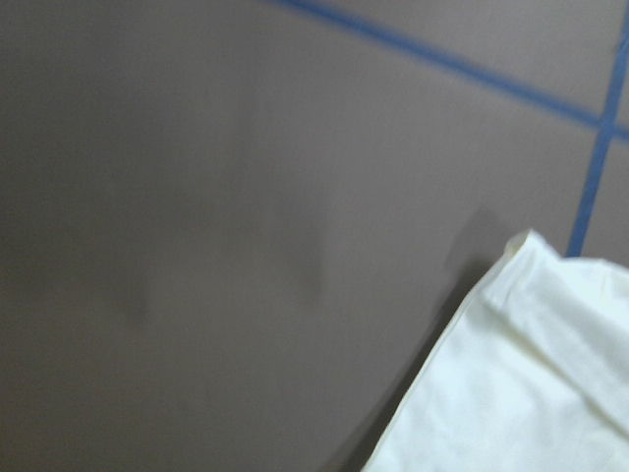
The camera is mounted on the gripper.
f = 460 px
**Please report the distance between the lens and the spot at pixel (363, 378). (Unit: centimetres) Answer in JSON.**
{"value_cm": 26.7}

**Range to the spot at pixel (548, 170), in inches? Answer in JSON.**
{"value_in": 11.9}

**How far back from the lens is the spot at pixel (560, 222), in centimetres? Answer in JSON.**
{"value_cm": 29.9}

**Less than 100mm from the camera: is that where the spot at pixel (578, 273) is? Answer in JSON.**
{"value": false}

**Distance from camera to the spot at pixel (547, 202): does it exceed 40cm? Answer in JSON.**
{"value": false}

